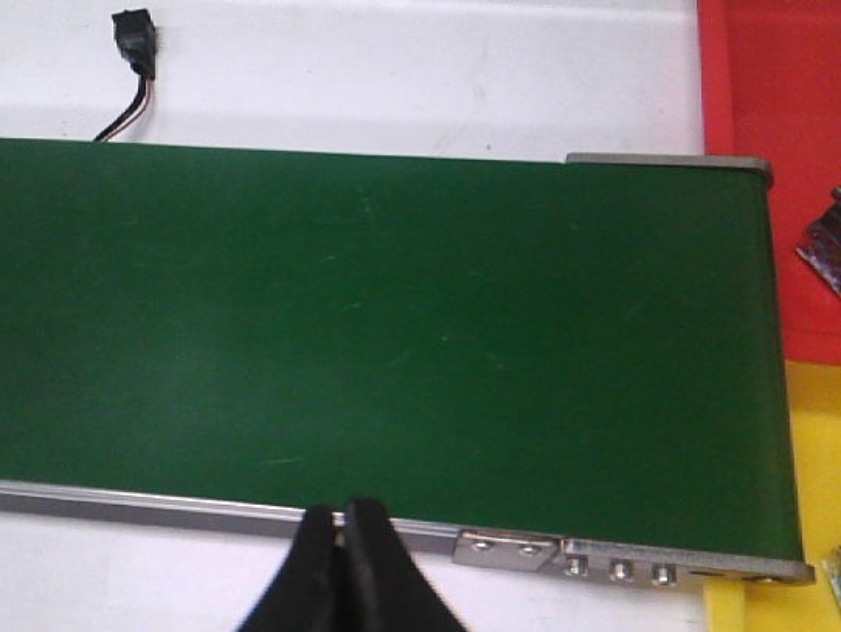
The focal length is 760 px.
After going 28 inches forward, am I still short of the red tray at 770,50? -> No.
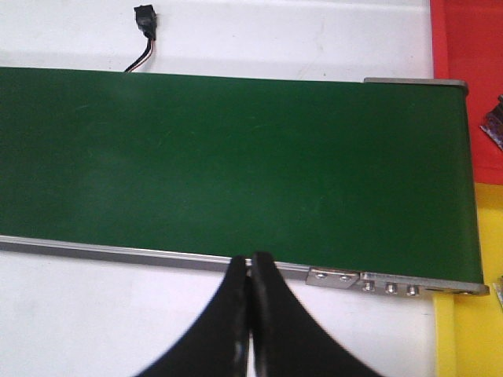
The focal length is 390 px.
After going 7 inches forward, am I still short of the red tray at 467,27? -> Yes.
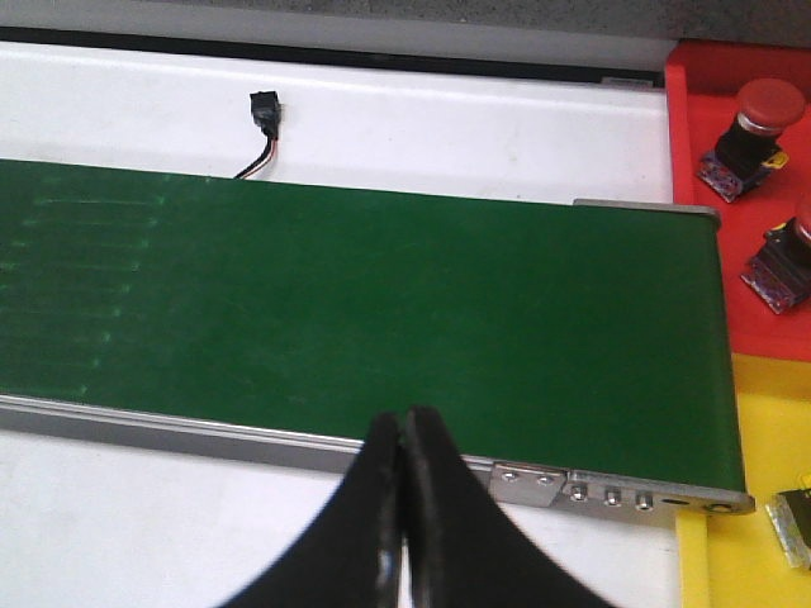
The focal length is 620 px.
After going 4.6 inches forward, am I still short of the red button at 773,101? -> Yes.
